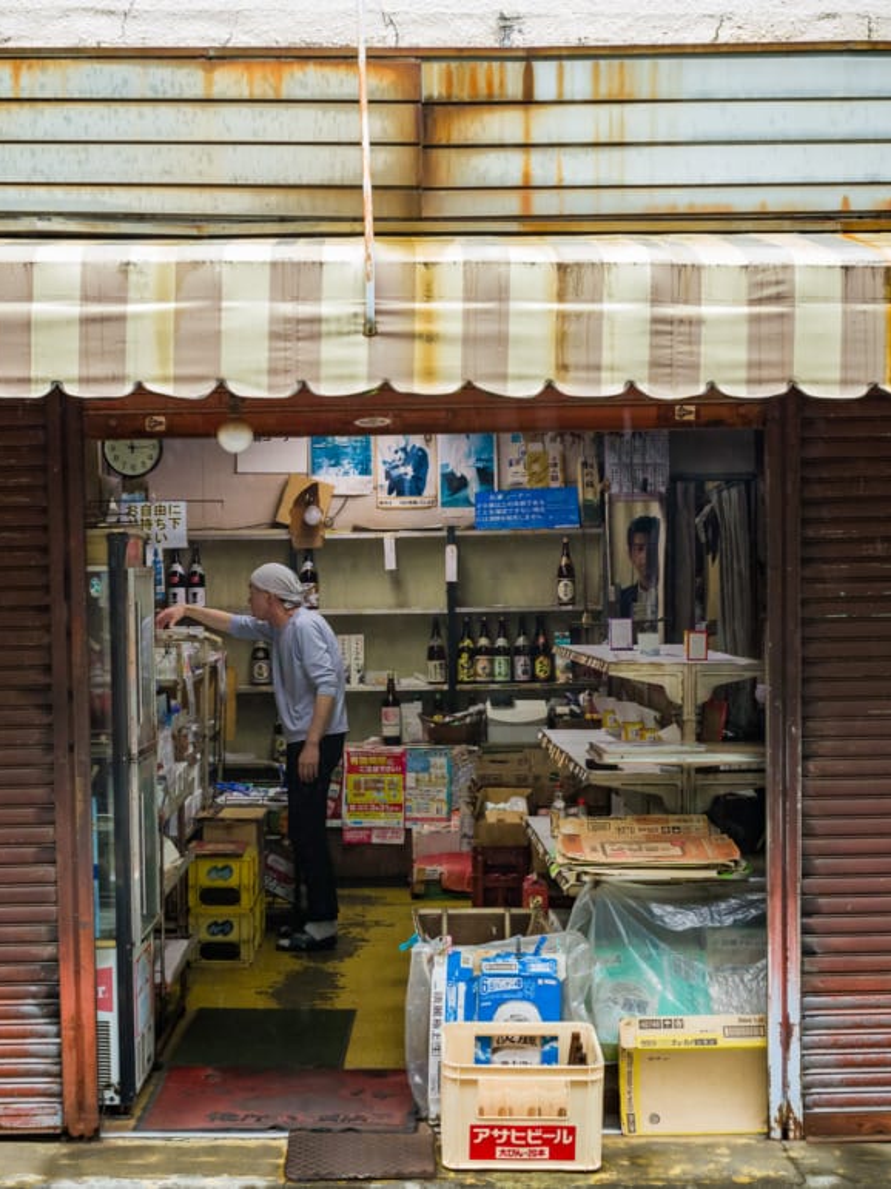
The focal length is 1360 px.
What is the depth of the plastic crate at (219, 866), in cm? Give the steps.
Endpoints: (187, 868), (259, 868)
Actual size: about 40.8 cm
Size in the image = 259 - 187 = 72 px
Depth = focal length * actual size / size in the image = 1360 * 40.8 / 72 = 770.7 cm
